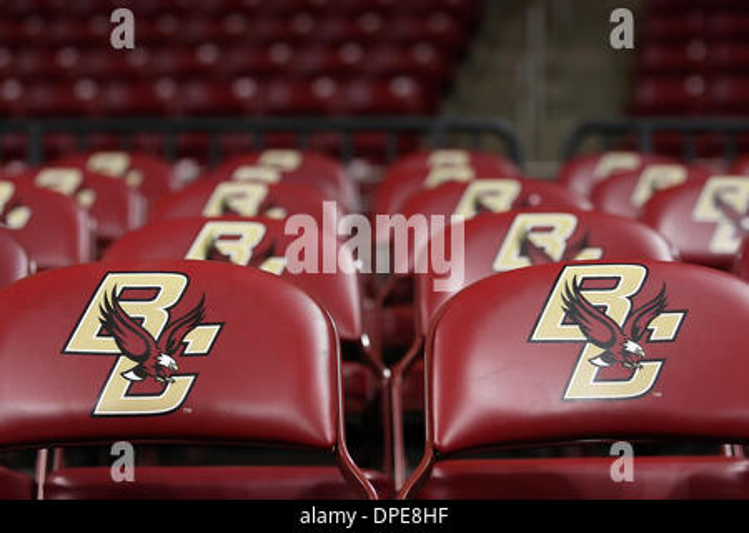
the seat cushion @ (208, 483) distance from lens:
1.57 m
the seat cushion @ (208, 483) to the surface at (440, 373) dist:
0.31 m
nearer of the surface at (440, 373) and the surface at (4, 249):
The surface at (440, 373)
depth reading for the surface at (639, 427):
1.45 m
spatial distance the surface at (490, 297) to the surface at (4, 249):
0.67 m
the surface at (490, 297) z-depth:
1.51 m
